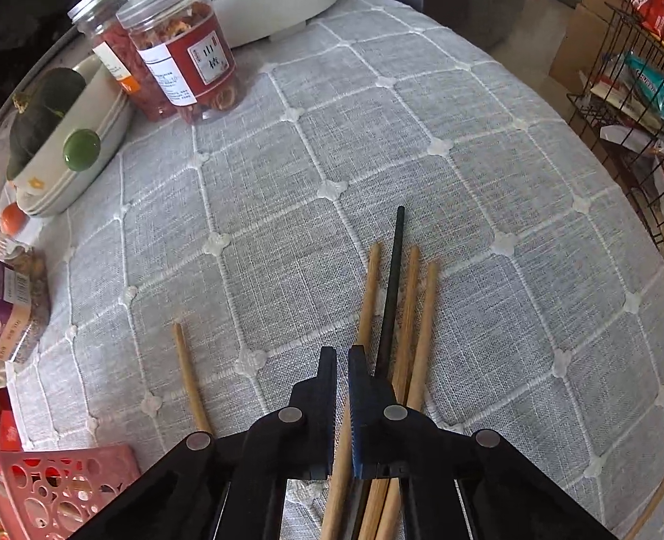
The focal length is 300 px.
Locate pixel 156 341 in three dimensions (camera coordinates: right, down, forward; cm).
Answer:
(-10.4, 4.1, 15.0)

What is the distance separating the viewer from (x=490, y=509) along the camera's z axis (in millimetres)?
40

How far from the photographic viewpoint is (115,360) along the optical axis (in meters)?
0.149

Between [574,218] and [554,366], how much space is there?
91 millimetres

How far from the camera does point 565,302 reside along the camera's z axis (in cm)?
12.3

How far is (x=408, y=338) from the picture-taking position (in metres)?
0.129

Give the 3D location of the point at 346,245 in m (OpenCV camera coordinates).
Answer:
(0.007, -0.012, 0.152)

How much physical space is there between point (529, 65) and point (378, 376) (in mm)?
1085

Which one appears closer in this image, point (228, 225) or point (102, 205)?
point (228, 225)

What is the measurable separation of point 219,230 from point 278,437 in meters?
0.131

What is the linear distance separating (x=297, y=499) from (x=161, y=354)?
4.26 inches

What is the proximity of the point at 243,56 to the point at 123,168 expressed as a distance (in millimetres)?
149

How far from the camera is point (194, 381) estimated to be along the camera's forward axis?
139 millimetres

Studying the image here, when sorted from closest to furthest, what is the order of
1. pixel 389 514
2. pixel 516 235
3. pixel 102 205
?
pixel 389 514 → pixel 516 235 → pixel 102 205

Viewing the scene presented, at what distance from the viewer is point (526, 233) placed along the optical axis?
13.8 centimetres

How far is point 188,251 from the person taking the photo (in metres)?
0.164

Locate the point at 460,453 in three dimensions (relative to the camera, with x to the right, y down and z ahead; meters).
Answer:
(0.031, 0.045, 0.057)

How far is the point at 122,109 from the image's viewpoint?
0.609 ft

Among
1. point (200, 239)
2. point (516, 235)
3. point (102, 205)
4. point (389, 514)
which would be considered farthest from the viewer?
point (102, 205)

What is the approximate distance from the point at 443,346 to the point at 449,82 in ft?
0.619

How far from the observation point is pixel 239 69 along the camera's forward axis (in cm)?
21.3

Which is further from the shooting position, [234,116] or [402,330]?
[234,116]

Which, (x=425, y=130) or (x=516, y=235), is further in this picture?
(x=425, y=130)
